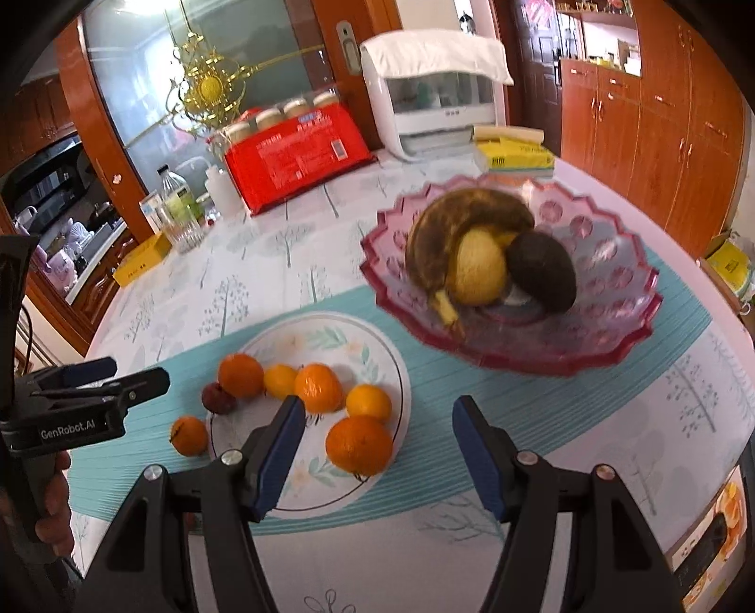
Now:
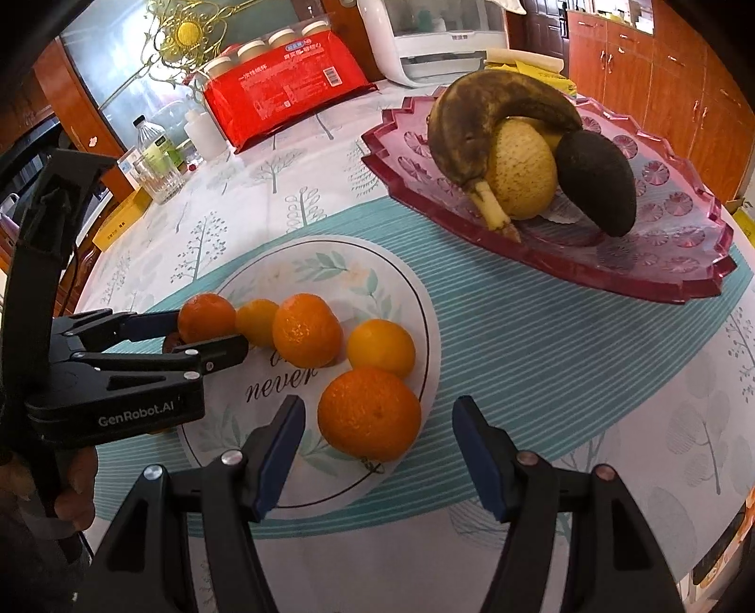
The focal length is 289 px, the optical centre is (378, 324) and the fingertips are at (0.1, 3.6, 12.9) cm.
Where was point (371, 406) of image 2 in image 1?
[359, 436]
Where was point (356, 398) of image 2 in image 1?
[351, 433]
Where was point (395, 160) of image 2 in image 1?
[384, 264]
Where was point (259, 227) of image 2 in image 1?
[277, 298]
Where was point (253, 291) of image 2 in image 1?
[274, 354]
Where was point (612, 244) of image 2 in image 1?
[555, 319]
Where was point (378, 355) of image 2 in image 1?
[366, 407]
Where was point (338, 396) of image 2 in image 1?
[338, 431]
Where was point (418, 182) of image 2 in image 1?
[400, 283]
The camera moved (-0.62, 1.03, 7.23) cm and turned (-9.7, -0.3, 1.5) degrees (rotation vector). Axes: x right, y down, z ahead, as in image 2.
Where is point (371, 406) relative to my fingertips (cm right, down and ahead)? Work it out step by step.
Match in image 1: (359, 436)
Lens distortion: too large to triangulate
Depth by eye ~ 10.9 cm
Right of the camera = (x - centre x) * depth / focal length = (371 - 378) * 10.9 / 289 = -0.3 cm
Down from the camera = (y - centre y) * depth / focal length = (406 - 324) * 10.9 / 289 = 3.1 cm
From the fingertips = (right, down, depth) - fingertips = (-0.3, 3.1, 10.9) - (0.1, 3.6, 12.9) = (-0.4, -0.5, -2.0) cm
If I closed now, would that point be between the fingertips? yes
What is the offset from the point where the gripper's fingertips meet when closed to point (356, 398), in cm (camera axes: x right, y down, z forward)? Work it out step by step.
Match in image 1: (351, 433)
Lens distortion: too large to triangulate
Depth by eye ~ 11.1 cm
Right of the camera = (x - centre x) * depth / focal length = (356 - 378) * 11.1 / 289 = -0.8 cm
Down from the camera = (y - centre y) * depth / focal length = (398 - 324) * 11.1 / 289 = 2.8 cm
From the fingertips = (right, down, depth) - fingertips = (-0.8, 2.8, 11.1) - (0.1, 3.6, 12.9) = (-0.9, -0.8, -1.8) cm
If I closed now, would that point be between the fingertips? maybe
